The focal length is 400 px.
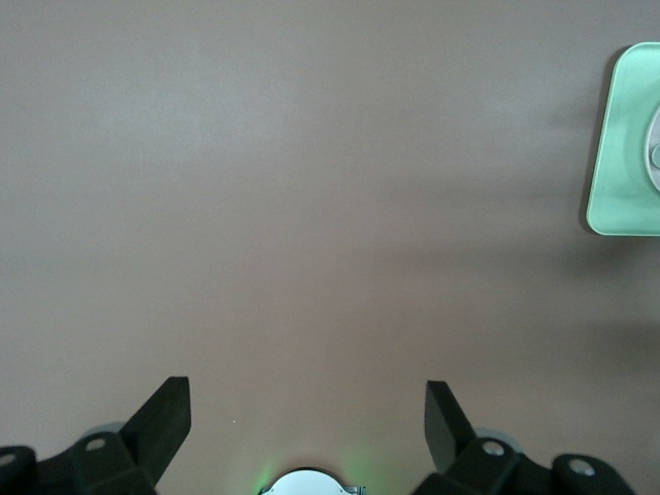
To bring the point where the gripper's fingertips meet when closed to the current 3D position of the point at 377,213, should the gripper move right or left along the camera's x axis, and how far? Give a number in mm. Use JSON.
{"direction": "right", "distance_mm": 78}

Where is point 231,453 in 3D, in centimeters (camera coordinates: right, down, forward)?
(-18.4, 36.4, 71.7)

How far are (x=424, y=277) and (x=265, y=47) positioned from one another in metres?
0.409

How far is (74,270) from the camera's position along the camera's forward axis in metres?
0.631

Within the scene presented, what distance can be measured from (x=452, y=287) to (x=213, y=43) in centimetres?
50.1

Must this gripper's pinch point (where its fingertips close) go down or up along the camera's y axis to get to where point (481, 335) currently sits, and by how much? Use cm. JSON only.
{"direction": "down", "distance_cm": 7.6}

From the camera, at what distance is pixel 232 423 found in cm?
70.1

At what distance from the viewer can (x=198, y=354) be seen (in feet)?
2.188

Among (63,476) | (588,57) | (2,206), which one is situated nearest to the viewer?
(63,476)

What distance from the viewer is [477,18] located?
0.538 meters

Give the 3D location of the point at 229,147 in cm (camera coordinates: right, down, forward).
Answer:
(-15.2, -15.2, 58.3)

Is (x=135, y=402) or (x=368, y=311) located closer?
(x=368, y=311)

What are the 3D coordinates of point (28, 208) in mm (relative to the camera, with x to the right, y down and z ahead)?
(-466, -66, 606)

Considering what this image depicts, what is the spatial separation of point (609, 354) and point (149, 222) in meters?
0.781

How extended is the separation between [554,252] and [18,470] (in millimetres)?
677

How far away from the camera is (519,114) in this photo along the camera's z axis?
1.869 ft

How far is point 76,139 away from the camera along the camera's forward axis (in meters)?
0.580

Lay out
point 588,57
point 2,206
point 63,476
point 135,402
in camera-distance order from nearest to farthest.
point 63,476
point 588,57
point 2,206
point 135,402

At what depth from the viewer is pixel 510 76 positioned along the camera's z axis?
55.7 cm

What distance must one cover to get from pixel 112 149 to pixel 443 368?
625 millimetres

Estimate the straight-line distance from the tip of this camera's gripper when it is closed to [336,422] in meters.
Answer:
0.586

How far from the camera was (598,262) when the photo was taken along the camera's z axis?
2.052 feet

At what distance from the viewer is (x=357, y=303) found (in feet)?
2.111

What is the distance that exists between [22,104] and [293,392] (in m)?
0.600

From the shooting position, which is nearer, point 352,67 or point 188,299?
point 352,67

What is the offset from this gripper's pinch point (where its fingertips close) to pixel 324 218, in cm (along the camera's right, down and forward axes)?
(-0.3, -11.4, 44.4)

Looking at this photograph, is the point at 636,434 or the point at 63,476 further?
the point at 636,434
